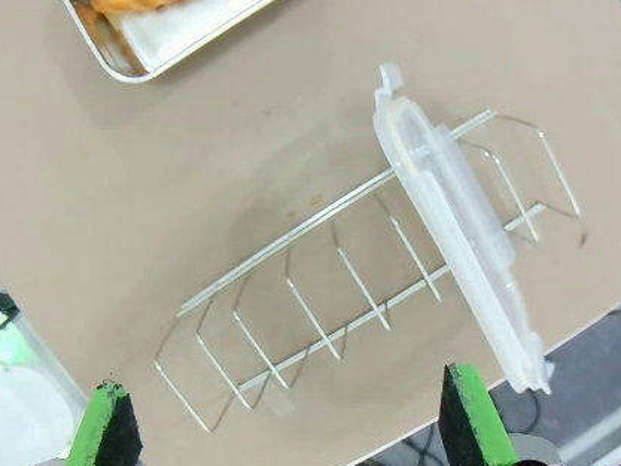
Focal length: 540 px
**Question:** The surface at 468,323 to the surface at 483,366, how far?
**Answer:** 44mm.

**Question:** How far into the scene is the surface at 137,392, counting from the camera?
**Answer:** 468mm.

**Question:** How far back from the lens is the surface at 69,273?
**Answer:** 448mm.

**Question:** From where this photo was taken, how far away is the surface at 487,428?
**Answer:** 104mm.

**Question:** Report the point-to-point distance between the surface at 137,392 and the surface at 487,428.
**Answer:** 427mm.

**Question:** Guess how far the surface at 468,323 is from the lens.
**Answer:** 440mm.

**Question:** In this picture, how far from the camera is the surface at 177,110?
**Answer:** 417mm.

